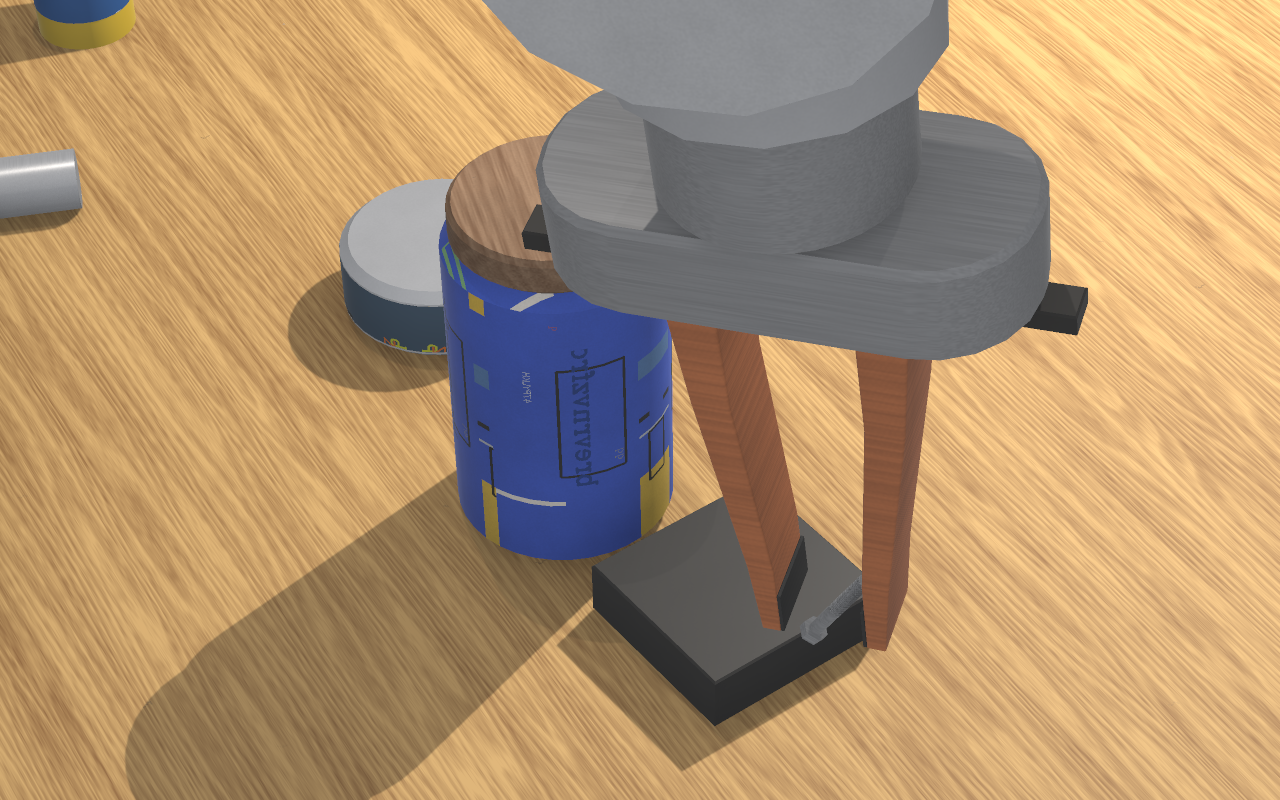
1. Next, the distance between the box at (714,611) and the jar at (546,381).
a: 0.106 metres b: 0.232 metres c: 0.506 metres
a: 0.106 metres
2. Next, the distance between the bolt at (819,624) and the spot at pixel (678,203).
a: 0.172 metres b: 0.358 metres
a: 0.172 metres
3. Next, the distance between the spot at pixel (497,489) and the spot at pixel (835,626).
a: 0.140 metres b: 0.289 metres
a: 0.140 metres
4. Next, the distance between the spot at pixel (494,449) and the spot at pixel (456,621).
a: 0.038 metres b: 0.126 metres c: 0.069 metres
c: 0.069 metres
